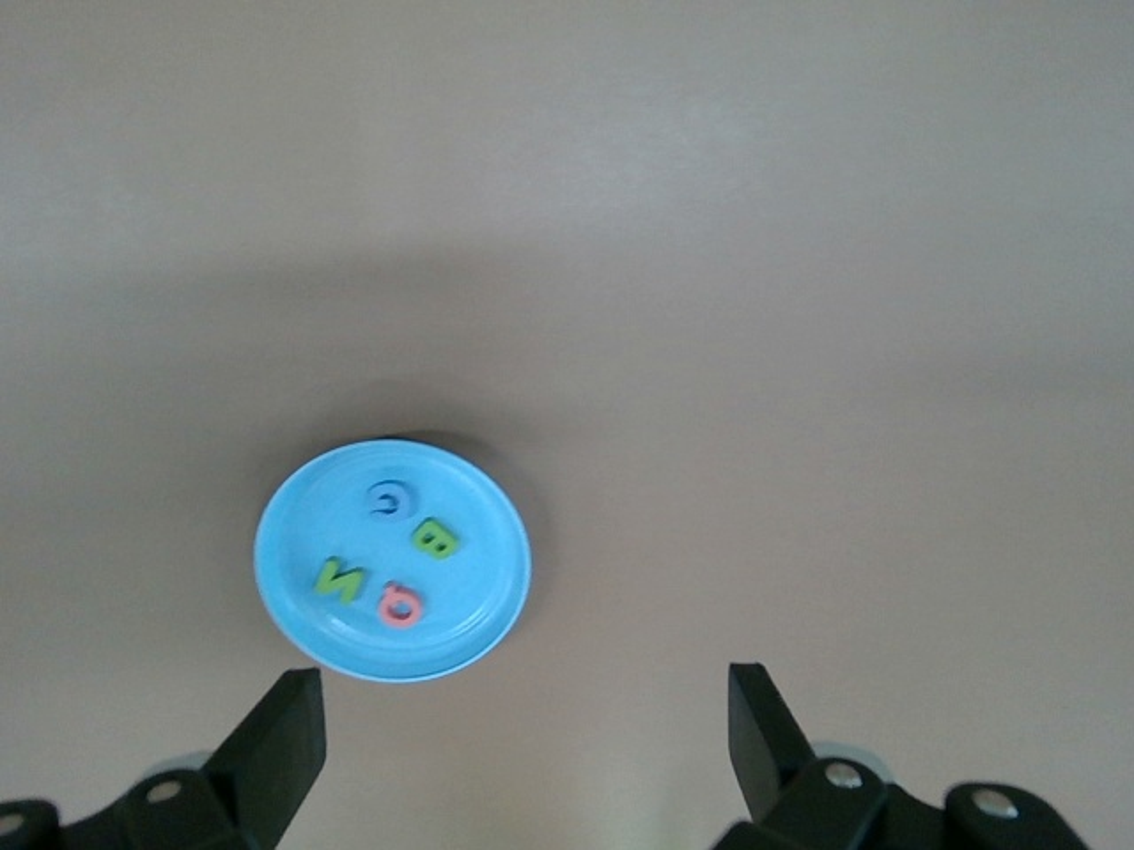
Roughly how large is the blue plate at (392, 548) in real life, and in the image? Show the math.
Physical size ≈ 19.9 cm
Opposite edges: (256, 560), (530, 560)
Size in the image = 530 - 256 = 274 px
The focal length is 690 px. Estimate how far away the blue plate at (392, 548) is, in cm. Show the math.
Distance from the camera = focal length · physical size / size in the image = 690 · 19.9 / 274 = 50.1 cm
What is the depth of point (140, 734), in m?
0.56
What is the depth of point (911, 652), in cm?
57.7
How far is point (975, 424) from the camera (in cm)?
52.0
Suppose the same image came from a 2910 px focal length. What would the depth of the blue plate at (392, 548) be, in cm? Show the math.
Distance from the camera = focal length · physical size / size in the image = 2910 · 19.9 / 274 = 211.3 cm
